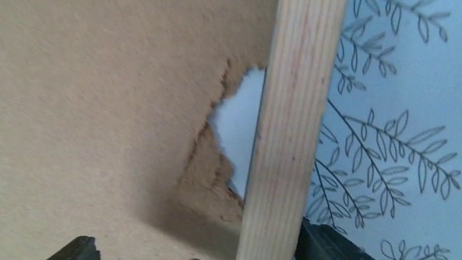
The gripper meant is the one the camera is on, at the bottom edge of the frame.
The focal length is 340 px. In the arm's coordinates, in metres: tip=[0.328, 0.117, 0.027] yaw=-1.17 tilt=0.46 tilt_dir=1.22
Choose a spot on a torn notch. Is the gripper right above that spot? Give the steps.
Torn notch: at (241, 121)
Where the gripper would land: (214, 229)
Offset right in the image ≈ 0.010 m
Offset up in the image ≈ 0.037 m
Image right, in the arm's axes = (cos(yaw), sin(yaw)) = (cos(-1.17), sin(-1.17)) = (0.390, -0.921)
Image up, in the arm's axes = (-sin(yaw), cos(yaw)) = (0.921, 0.390)
Move = offset right * image right + offset up * image up = 0.010 * (0.390, -0.921) + 0.037 * (0.921, 0.390) = (0.038, 0.005) m
Goal = tip + move = (0.328, 0.117) + (0.038, 0.005) = (0.366, 0.122) m
Distance to move = sqrt(0.038^2 + 0.005^2) = 0.038 m
Lined up (within 0.02 m)? 0.038 >= 0.02, so no
